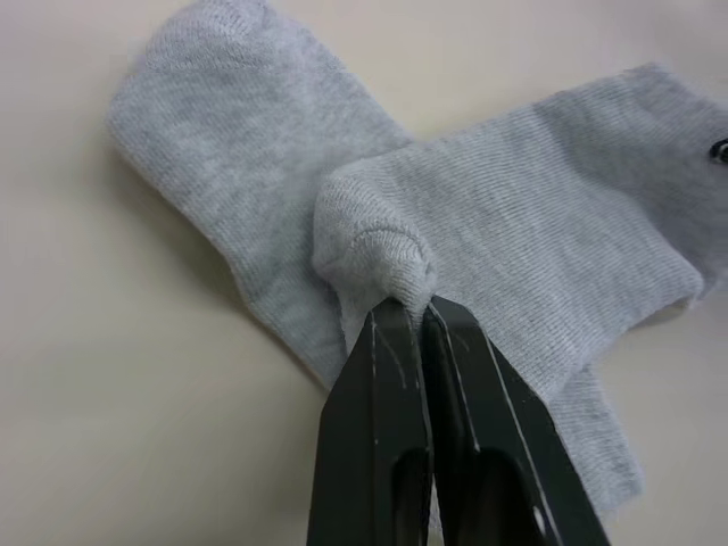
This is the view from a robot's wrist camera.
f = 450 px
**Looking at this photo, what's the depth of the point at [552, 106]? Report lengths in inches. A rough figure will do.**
6 in.

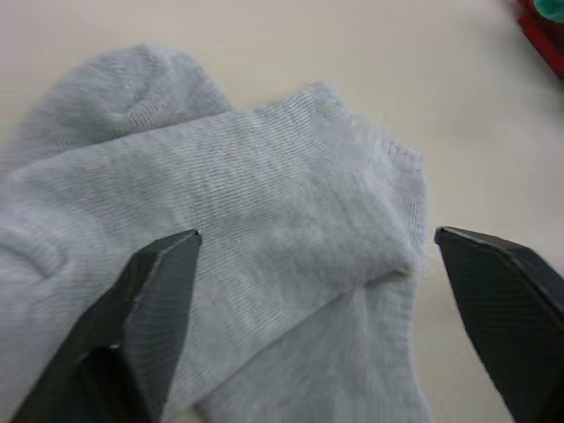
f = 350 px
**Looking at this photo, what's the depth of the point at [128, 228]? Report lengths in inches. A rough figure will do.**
4 in.

